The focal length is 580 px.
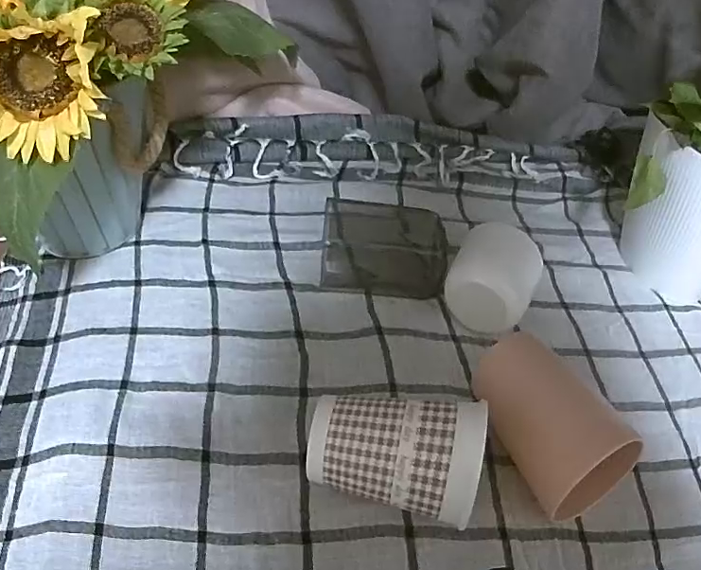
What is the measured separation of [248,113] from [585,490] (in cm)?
46.1

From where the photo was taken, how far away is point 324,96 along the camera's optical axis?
1.979 ft

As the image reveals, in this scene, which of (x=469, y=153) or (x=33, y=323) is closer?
(x=33, y=323)

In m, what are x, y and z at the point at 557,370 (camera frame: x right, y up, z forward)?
(0.129, -0.047, 0.342)

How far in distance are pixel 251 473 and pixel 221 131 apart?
14.15 inches

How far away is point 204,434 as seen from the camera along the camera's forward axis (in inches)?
13.60

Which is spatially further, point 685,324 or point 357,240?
point 685,324

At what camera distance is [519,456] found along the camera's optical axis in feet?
1.072

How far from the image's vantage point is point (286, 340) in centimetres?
41.5

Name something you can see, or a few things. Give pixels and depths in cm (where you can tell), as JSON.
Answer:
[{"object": "pink cup", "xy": [556, 424], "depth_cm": 31.1}, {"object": "white cup", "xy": [492, 276], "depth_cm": 40.9}, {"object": "checked paper cup", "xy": [394, 449], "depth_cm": 29.2}, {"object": "sunflower vase", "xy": [76, 181]}]

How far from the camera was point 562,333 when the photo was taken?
457mm

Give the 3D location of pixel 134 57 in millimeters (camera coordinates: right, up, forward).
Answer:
(-120, 142, 315)

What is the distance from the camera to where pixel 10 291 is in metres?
0.430

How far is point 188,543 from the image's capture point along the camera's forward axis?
29.1 cm

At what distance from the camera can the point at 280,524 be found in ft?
1.010

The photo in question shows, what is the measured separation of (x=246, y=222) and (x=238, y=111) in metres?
0.139

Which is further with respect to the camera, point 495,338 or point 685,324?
point 685,324

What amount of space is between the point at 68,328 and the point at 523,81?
1.552 ft
